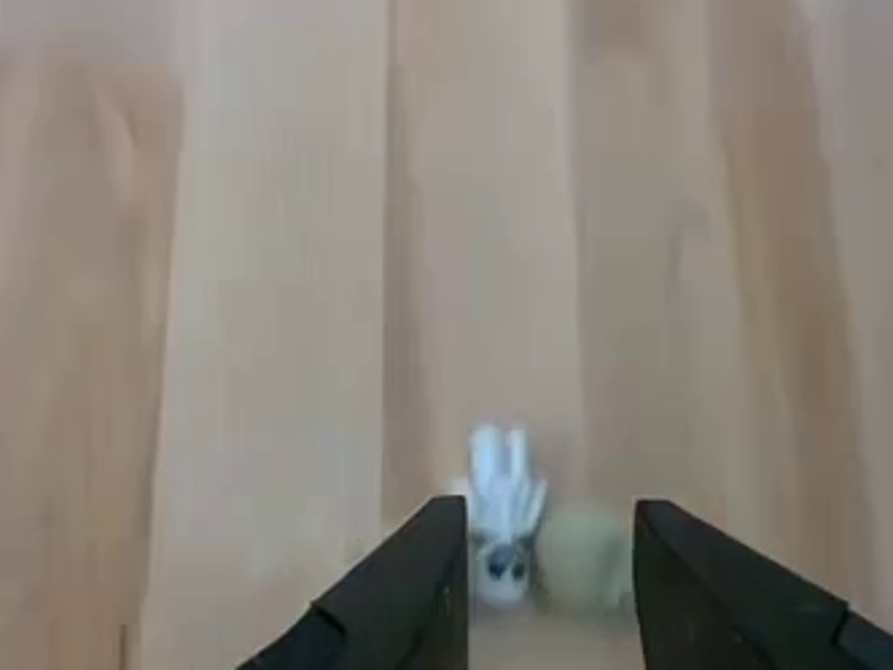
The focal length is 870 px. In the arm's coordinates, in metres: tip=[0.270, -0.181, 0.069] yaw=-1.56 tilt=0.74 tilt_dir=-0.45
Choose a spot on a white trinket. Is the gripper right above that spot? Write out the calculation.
White trinket: at (501, 547)
Spot straight below the gripper: (393, 579)
Offset right in the picture ≈ 0.018 m
Offset up in the picture ≈ 0.006 m
Picture right, in the arm's axes = (cos(yaw), sin(yaw)) = (cos(-1.56), sin(-1.56)) = (0.011, -1.000)
Picture up, in the arm's axes = (-sin(yaw), cos(yaw)) = (1.000, 0.011)
Move = offset right × picture right + offset up × picture up = 0.018 × (0.011, -1.000) + 0.006 × (1.000, 0.011) = (0.006, -0.018) m
New position = tip + move = (0.270, -0.181) + (0.006, -0.018) = (0.276, -0.199) m
Distance to move = √(0.006² + (-0.018)²) = 0.019 m
Lined up (within 0.02 m)? 0.019 < 0.02, so yes
